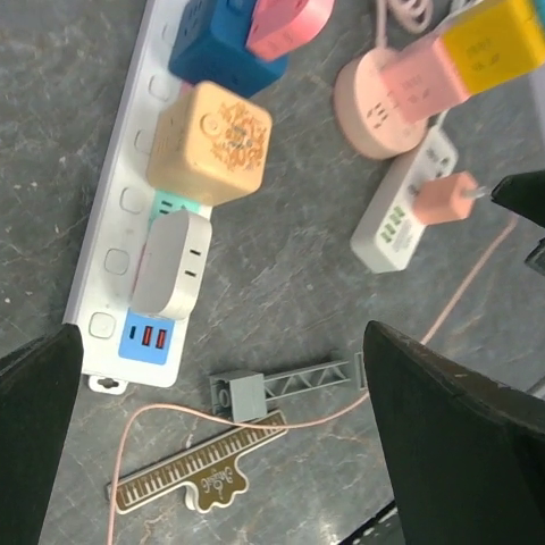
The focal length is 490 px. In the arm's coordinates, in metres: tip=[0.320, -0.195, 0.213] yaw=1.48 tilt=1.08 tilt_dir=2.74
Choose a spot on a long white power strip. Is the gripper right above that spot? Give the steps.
Long white power strip: at (130, 343)
Going straight down, the gripper lands at: (72, 333)
Offset right in the image ~ 0.030 m
Offset up in the image ~ -0.006 m
Image right, in the arm's axes = (cos(yaw), sin(yaw)) = (cos(1.48), sin(1.48)) = (0.091, 0.996)
Image up, in the arm's axes = (-sin(yaw), cos(yaw)) = (-0.996, 0.091)
Move = offset right * image right + offset up * image up = 0.030 * (0.091, 0.996) + (-0.006) * (-0.996, 0.091) = (0.009, 0.029) m
Goal = tip + move = (0.320, -0.195) + (0.009, 0.029) = (0.329, -0.166) m
Distance to move = sqrt(0.009**2 + 0.029**2) = 0.030 m
Lined up (within 0.02 m)? 0.030 >= 0.02, so no
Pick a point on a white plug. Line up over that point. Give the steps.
White plug: at (181, 232)
Going straight down, the gripper lands at: (72, 333)
Offset right in the image ~ 0.043 m
Offset up in the image ~ 0.058 m
Image right, in the arm's axes = (cos(yaw), sin(yaw)) = (cos(1.48), sin(1.48)) = (0.091, 0.996)
Image up, in the arm's axes = (-sin(yaw), cos(yaw)) = (-0.996, 0.091)
Move = offset right * image right + offset up * image up = 0.043 * (0.091, 0.996) + 0.058 * (-0.996, 0.091) = (-0.054, 0.048) m
Goal = tip + move = (0.320, -0.195) + (-0.054, 0.048) = (0.266, -0.147) m
Distance to move = sqrt((-0.054)**2 + 0.048**2) = 0.072 m
Lined up before the move (within 0.02 m)? 0.072 >= 0.02, so no
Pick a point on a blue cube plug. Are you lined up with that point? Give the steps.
Blue cube plug: at (214, 59)
Going straight down, the gripper lands at: (72, 333)
Offset right in the image ~ 0.067 m
Offset up in the image ~ 0.174 m
Image right, in the arm's axes = (cos(yaw), sin(yaw)) = (cos(1.48), sin(1.48)) = (0.091, 0.996)
Image up, in the arm's axes = (-sin(yaw), cos(yaw)) = (-0.996, 0.091)
Move = offset right * image right + offset up * image up = 0.067 * (0.091, 0.996) + 0.174 * (-0.996, 0.091) = (-0.167, 0.083) m
Goal = tip + move = (0.320, -0.195) + (-0.167, 0.083) = (0.153, -0.112) m
Distance to move = sqrt((-0.167)**2 + 0.083**2) = 0.186 m
Lined up (within 0.02 m)? 0.186 >= 0.02, so no
